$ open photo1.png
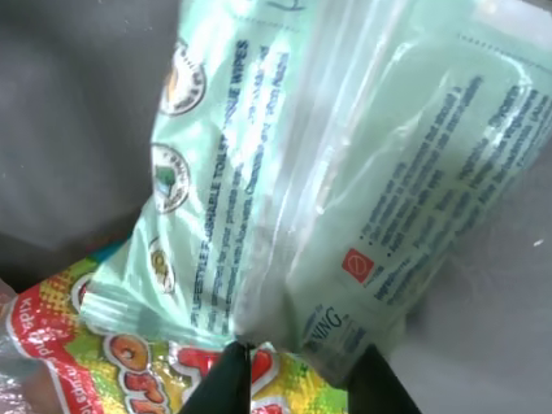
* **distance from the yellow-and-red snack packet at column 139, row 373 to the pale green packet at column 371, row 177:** 3.2 in
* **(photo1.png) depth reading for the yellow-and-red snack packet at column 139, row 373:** 4.4 in
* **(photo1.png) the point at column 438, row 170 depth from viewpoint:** 2.7 in
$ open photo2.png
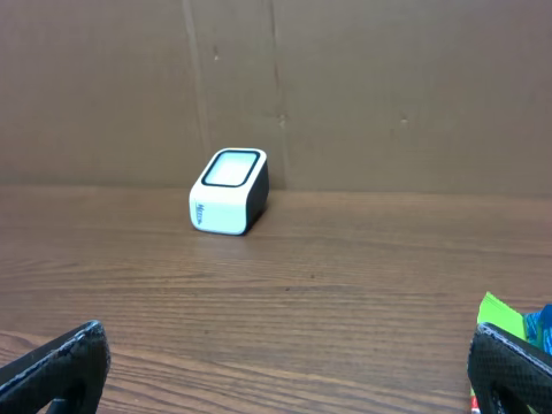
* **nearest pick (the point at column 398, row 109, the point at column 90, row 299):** the point at column 90, row 299
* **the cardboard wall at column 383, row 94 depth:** 21.9 in
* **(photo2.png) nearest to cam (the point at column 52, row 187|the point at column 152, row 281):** the point at column 152, row 281
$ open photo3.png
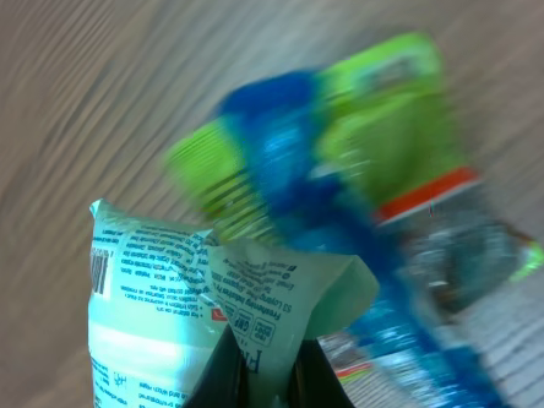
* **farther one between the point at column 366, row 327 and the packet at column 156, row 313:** the point at column 366, row 327
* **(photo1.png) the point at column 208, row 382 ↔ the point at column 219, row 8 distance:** 2.5 in
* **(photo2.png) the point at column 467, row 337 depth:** 12.8 in
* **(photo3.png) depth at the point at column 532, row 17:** 7.9 in
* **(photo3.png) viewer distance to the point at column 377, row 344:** 6.7 in
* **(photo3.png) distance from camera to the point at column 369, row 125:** 6.9 in
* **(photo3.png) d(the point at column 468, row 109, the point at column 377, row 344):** 5.3 in
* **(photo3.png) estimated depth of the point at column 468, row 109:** 8.5 in
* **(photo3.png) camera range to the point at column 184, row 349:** 4.4 in
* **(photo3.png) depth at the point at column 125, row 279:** 4.8 in
